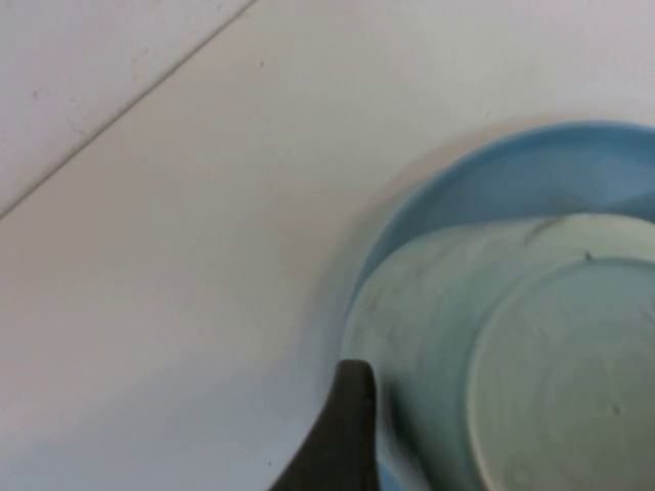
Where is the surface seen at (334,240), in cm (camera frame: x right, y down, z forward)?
(0.5, -0.6, 26.8)

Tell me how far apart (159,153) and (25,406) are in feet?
0.40

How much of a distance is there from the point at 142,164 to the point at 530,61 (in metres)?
0.18

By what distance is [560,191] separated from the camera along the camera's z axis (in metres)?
0.26

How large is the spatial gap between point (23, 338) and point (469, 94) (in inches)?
8.68

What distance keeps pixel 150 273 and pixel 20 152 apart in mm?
76

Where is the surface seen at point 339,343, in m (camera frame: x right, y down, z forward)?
(0.007, 0.038, 0.262)

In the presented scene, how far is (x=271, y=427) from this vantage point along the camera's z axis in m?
0.26

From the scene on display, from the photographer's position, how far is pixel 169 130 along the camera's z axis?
0.28m

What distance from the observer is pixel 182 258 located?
268 mm

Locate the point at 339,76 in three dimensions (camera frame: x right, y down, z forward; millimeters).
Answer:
(7, -80, 278)

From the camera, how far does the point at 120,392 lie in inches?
10.28

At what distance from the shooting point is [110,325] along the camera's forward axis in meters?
0.27

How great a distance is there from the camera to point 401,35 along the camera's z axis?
281 millimetres

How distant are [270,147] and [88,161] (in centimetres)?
8.1

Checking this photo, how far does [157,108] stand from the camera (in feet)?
0.91

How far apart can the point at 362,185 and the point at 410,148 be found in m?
0.03

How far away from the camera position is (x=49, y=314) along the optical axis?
26.6 centimetres
